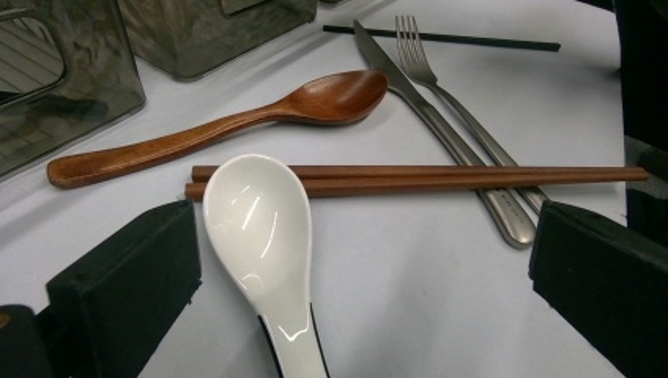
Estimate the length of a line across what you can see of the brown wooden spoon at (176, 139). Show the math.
Physical span ≈ 17.9 cm
Edge pixels: (48, 172), (386, 87)
Span in the image = √((386 − 48)² + (172 − 87)²) = 349 px
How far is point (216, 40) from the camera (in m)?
0.21
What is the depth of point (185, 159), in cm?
17.3
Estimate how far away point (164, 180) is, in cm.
16.3
